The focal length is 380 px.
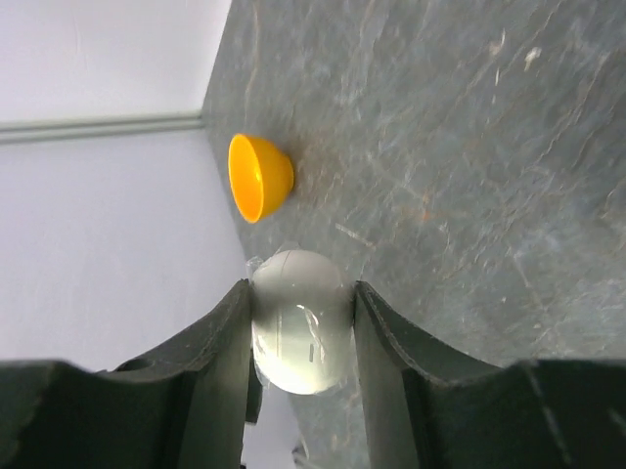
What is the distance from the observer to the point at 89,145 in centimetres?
75.3

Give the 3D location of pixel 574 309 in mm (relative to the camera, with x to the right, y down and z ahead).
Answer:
(157, 44, 225)

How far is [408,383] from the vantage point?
63mm

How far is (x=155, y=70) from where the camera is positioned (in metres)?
0.675

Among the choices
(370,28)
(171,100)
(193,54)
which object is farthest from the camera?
(171,100)

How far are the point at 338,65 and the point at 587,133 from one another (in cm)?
23.4

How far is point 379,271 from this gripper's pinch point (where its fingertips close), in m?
0.244

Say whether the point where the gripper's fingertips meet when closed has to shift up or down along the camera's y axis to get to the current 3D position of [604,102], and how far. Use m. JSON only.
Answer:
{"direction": "up", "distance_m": 0.088}

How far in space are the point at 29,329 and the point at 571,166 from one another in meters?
0.767

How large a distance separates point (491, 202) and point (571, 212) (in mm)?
51

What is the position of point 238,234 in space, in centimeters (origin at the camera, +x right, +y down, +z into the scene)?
(-14.2, -0.3, 74.8)

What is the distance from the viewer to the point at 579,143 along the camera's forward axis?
8.03 inches

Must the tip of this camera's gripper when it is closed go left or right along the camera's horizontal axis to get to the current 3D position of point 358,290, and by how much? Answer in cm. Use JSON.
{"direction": "right", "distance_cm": 1.8}

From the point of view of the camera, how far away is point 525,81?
22.1 centimetres

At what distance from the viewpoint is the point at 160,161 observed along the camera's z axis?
804 mm

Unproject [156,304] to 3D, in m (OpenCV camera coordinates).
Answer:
(-0.293, 0.131, 0.720)

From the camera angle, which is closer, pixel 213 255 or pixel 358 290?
pixel 358 290

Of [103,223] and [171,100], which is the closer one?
[103,223]

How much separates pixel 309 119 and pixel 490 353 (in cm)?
29.9

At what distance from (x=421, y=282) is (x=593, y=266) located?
140mm

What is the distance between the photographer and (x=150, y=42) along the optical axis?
24.06 inches

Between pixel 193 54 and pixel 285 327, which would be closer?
pixel 285 327

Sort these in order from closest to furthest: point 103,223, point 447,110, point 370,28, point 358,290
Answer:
point 358,290 < point 447,110 < point 370,28 < point 103,223

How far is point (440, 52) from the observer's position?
0.874ft

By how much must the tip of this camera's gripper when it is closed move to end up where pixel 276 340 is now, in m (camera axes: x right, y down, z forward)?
(-0.011, 0.019, -0.004)

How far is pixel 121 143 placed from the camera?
0.780m

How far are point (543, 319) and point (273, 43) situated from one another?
416mm
